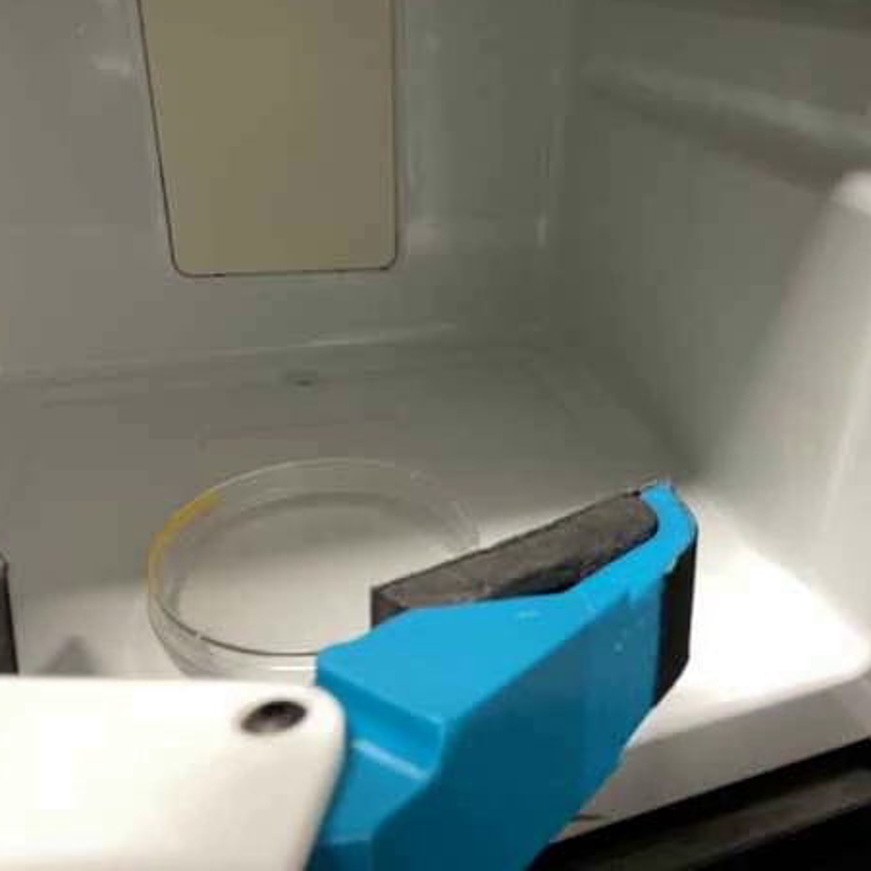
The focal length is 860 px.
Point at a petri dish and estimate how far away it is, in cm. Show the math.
Pixel: (263, 571)
Opposite edges: (171, 654), (399, 468)
Span in the image = √((399 - 171)² + (654 - 468)²) = 294 px
True span ≈ 10.0 cm
Distance from the camera = focal length × true span / span in the image = 860 × 10.0 / 294 = 29.3 cm
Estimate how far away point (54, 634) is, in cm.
25.9
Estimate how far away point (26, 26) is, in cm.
34.5
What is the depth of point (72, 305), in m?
0.397
